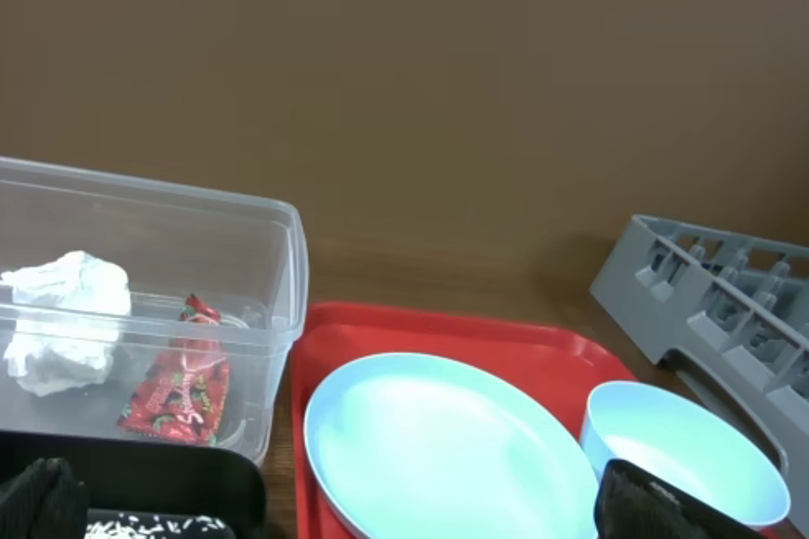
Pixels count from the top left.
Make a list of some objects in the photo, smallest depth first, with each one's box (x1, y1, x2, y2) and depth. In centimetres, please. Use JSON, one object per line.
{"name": "crumpled white tissue", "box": [2, 251, 132, 396], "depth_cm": 31.4}
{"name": "red snack wrapper", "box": [119, 295, 231, 445], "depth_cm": 32.5}
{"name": "light blue bowl", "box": [580, 381, 791, 529], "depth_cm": 38.5}

